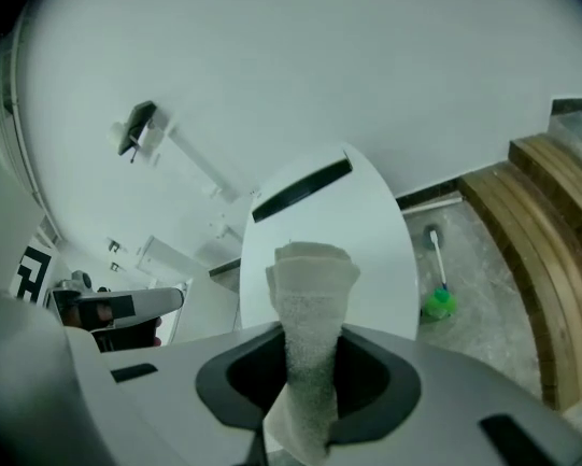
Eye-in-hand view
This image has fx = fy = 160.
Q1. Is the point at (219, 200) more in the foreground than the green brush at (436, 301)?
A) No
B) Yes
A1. A

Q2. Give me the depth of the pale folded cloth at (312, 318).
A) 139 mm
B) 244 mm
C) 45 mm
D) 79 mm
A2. D

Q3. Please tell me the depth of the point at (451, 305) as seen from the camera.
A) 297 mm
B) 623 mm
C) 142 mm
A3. A

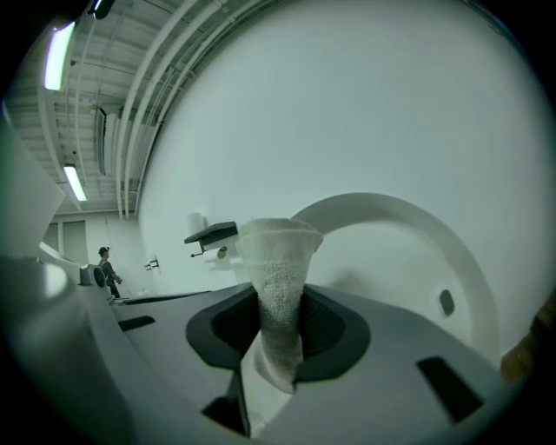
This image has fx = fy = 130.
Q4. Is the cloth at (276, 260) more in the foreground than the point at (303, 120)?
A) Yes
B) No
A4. A

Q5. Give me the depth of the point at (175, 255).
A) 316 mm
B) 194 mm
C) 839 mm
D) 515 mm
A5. C

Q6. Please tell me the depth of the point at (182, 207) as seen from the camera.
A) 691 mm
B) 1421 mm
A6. A

